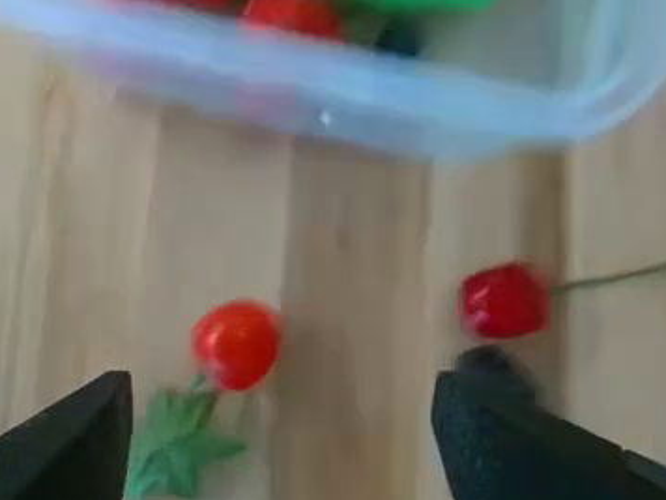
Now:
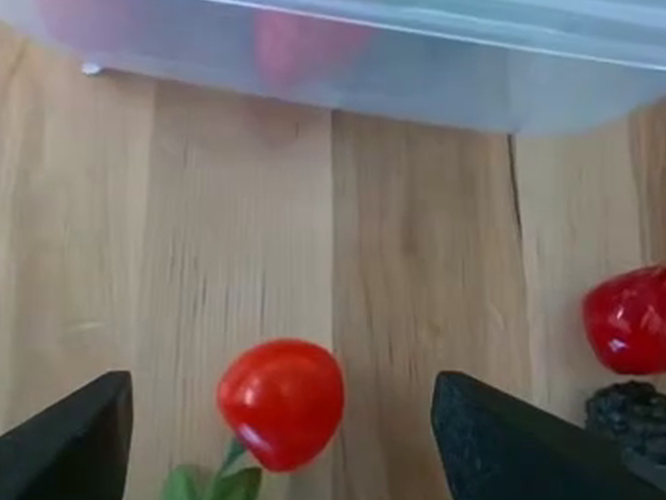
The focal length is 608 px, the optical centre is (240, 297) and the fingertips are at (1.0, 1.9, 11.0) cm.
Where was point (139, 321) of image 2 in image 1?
[140, 283]
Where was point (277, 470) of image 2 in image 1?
[230, 391]
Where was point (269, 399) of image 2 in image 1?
[227, 343]
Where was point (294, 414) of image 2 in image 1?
[245, 354]
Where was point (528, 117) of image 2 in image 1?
[437, 150]
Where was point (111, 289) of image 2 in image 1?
[120, 259]
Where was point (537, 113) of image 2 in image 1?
[443, 148]
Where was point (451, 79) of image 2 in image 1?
[381, 125]
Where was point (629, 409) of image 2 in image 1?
[485, 363]
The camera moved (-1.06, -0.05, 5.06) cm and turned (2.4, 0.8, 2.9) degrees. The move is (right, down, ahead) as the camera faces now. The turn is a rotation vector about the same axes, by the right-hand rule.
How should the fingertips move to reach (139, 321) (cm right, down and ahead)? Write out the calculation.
In image 1: (140, 283)
Lens distortion: small
Corrected for the turn = (140, 283) rotated by (-2.4, -0.8, -2.9) degrees = (131, 314)
Parallax in x = 131 − 139 = -8 px, too small to triangulate
Estimated depth ≈ 13.9 cm
Right of the camera = (x − centre x) × depth ÷ focal length = (139 − 240) × 13.9 ÷ 608 = -2.3 cm
Down from the camera = (y − centre y) × depth ÷ focal length = (321 − 297) × 13.9 ÷ 608 = 0.5 cm
Offset = (right, down, depth) − fingertips = (-2.3, 0.5, 13.9) − (1.0, 1.9, 11.0) = (-3.3, -1.4, 2.9) cm
Would closing now pinch that exact spot? no
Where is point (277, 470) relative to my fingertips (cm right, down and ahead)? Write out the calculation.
In image 1: (230, 391)
Lens distortion: small
Corrected for the turn = (230, 391) rotated by (-2.4, -0.8, -2.9) degrees = (227, 418)
Parallax in y = 418 − 470 = -52 px
Pixels from centre = 418 − 297 = 121 px
Depth = (focal length × move down − pixels from centre × move ahead) ÷ parallax = (608 × (-0.05) − 121 × 5.06) ÷ (-52) = (-30.4 − 612.26) ÷ (-52) = -642.66 ÷ (-52) = 12.4 cm
Right of the camera = (x − centre x) × depth ÷ focal length = (277 − 240) × 12.4 ÷ 608 = 0.8 cm
Down from the camera = (y − centre y) × depth ÷ focal length = (470 − 297) × 12.4 ÷ 608 = 3.5 cm
Offset = (right, down, depth) − fingertips = (0.8, 3.5, 12.4) − (1.0, 1.9, 11.0) = (-0.2, 1.6, 1.4) cm
Would closing now pinch that exact spot? no
